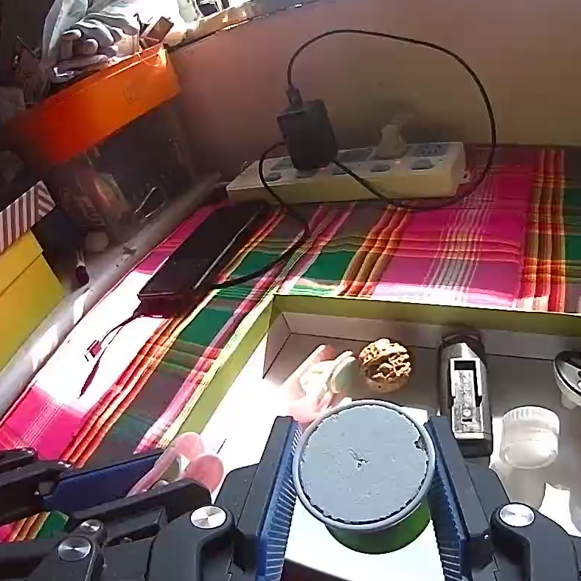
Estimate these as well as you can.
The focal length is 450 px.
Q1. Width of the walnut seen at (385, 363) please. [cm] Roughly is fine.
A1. roughly 3 centimeters

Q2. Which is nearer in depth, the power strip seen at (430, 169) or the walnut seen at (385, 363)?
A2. The walnut is closest.

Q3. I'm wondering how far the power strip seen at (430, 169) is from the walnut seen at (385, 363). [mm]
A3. They're about 226 millimeters apart.

